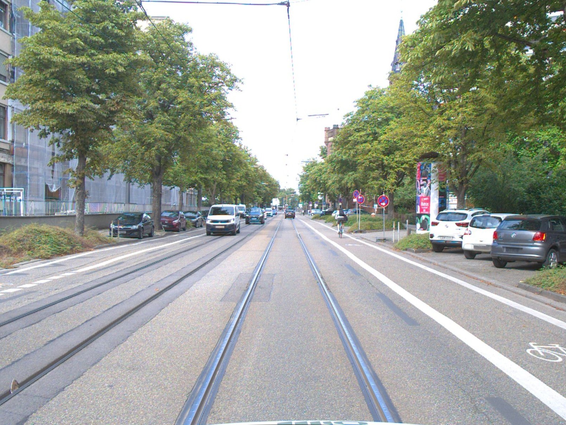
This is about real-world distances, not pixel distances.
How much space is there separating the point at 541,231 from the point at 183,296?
9.93 metres

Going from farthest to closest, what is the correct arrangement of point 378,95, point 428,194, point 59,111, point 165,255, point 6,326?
point 378,95 → point 428,194 → point 59,111 → point 165,255 → point 6,326

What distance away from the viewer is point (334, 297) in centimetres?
999

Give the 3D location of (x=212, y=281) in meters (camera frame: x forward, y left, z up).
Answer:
(12.17, 1.50, -1.39)

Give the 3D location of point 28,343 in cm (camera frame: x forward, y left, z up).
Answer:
(659, 292, -142)

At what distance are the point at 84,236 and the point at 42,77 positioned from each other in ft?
21.4

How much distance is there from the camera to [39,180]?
46.5 metres

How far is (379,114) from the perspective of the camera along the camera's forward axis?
139 ft

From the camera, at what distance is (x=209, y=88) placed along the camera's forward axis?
36.5 m

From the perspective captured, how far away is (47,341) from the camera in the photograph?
6672 mm

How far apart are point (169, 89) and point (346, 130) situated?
14.9 meters

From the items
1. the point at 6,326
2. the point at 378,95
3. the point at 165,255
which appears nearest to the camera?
the point at 6,326

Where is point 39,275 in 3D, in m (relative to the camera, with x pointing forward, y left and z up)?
(13.72, 5.79, -1.42)

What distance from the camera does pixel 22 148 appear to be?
4495cm

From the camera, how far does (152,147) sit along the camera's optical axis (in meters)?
33.2

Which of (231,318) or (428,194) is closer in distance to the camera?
(231,318)

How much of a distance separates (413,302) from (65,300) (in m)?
5.85

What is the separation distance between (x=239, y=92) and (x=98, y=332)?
30212mm

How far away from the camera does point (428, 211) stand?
2913 cm

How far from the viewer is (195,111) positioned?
113 feet

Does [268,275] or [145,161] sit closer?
[268,275]

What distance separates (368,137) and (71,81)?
84.3ft
